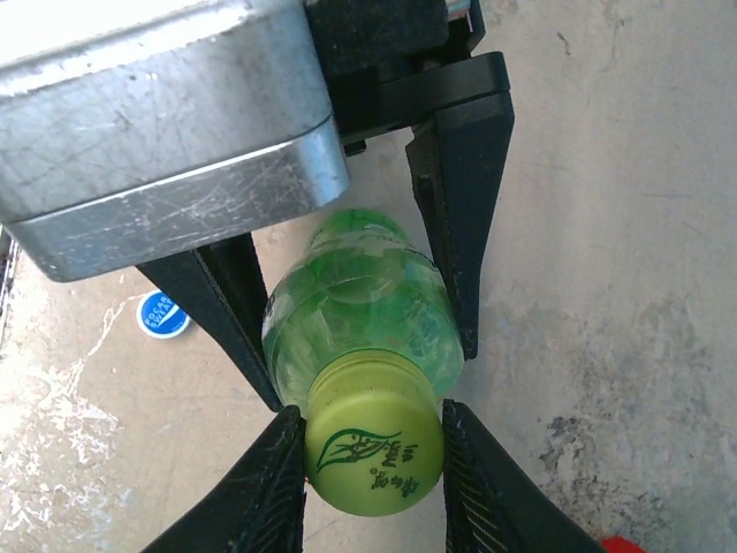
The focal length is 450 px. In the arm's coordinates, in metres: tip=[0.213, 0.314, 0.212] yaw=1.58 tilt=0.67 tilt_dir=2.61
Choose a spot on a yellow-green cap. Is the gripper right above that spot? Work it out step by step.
Yellow-green cap: pixel (374, 431)
Going straight down, the gripper lands at: (375, 427)
Error right in the image ≈ -0.002 m
Error up in the image ≈ 0.001 m
Image right, in the arm's axes = (cos(yaw), sin(yaw)) = (cos(1.58), sin(1.58)) = (-0.009, 1.000)
Image up, in the arm's axes = (-sin(yaw), cos(yaw)) = (-1.000, -0.009)
Move = error right · image right + error up · image up = -0.002 · (-0.009, 1.000) + 0.001 · (-1.000, -0.009) = (-0.001, -0.002) m
Goal = tip + move = (0.213, 0.314) + (-0.001, -0.002) = (0.212, 0.312) m
Length of the move = √((-0.001)² + (-0.002)²) = 0.002 m
Lined up (within 0.02 m)? 0.002 < 0.02, so yes
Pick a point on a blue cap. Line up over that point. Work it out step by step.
Blue cap: pixel (159, 317)
Going straight down, the gripper lands at: (375, 427)
Error right in the image ≈ -0.056 m
Error up in the image ≈ 0.022 m
Image right, in the arm's axes = (cos(yaw), sin(yaw)) = (cos(1.58), sin(1.58)) = (-0.009, 1.000)
Image up, in the arm's axes = (-sin(yaw), cos(yaw)) = (-1.000, -0.009)
Move = error right · image right + error up · image up = -0.056 · (-0.009, 1.000) + 0.022 · (-1.000, -0.009) = (-0.021, -0.056) m
Goal = tip + move = (0.213, 0.314) + (-0.021, -0.056) = (0.192, 0.258) m
Length of the move = √((-0.021)² + (-0.056)²) = 0.060 m
Lined up to begin with (within 0.02 m)? 0.060 ≥ 0.02, so no
